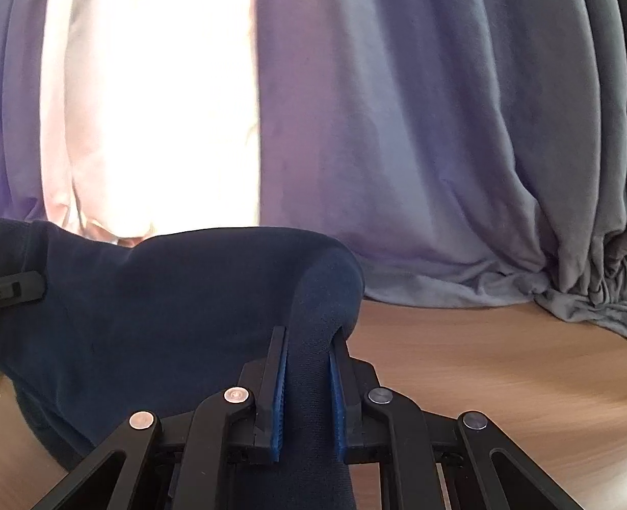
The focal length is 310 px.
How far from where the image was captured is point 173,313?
0.435 feet

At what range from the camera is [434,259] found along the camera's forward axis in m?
0.502

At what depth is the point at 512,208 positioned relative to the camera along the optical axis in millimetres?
393

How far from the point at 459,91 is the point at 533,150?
14.0cm

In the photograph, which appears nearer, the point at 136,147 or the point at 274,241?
the point at 274,241

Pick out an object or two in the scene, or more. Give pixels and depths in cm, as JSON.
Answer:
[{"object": "wooden floor", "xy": [531, 382], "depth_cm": 32.9}]

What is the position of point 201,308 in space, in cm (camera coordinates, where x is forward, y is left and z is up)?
(13.5, 5.0, -2.4)

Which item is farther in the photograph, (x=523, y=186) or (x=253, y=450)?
(x=523, y=186)

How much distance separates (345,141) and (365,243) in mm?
161

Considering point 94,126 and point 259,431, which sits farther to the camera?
point 94,126

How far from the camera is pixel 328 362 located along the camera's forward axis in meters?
0.101

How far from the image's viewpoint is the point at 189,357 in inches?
5.06

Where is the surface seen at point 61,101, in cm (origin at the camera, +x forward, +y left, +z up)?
(37.5, 44.8, 27.1)

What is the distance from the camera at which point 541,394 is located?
12.06 inches

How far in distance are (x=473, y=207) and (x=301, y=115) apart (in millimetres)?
300

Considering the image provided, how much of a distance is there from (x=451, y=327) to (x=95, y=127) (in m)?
0.626

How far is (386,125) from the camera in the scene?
36.4 centimetres

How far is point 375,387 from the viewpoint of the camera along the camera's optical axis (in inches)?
3.19
